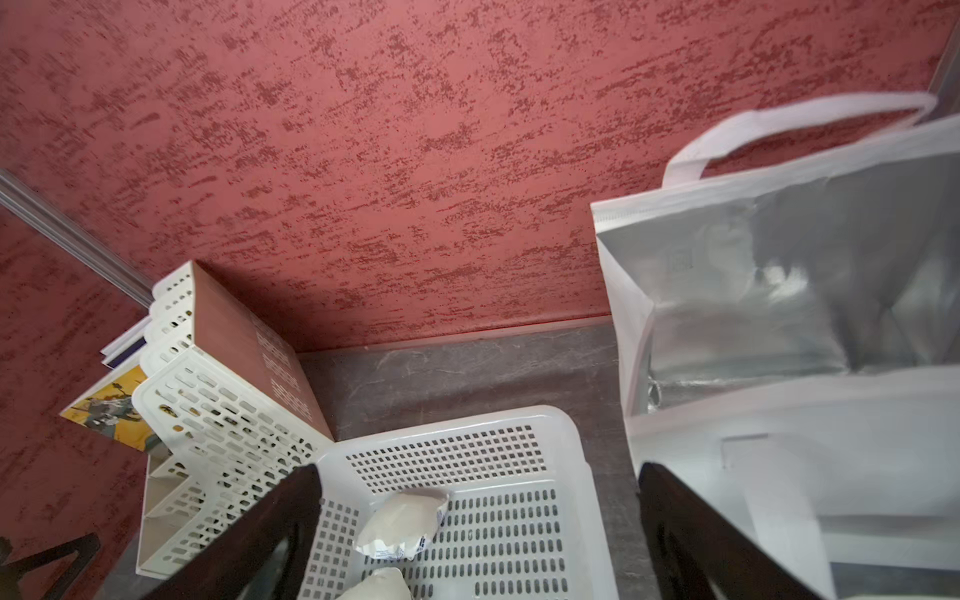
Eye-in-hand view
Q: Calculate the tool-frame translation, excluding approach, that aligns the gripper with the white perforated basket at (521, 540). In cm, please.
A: 5.3 right, 32.3 down
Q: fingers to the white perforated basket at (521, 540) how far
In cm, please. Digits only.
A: 36.7
